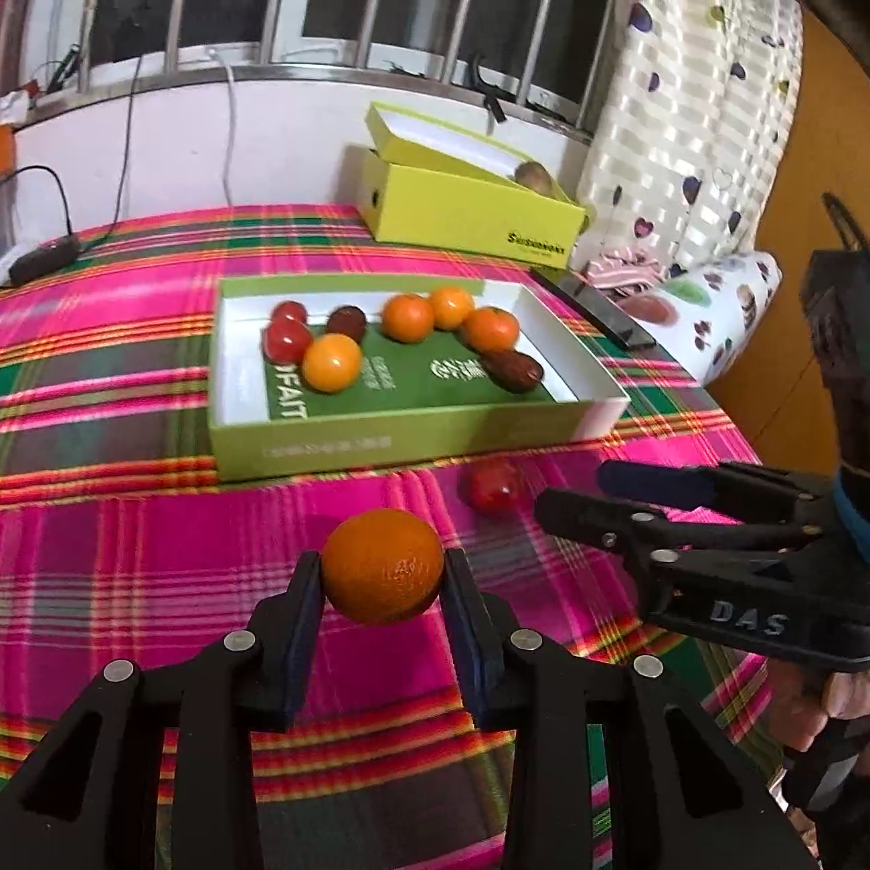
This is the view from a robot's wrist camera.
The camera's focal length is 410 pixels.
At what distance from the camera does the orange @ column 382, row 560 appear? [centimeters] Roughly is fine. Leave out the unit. 11
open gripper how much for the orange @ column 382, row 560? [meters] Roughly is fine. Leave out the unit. 0.03
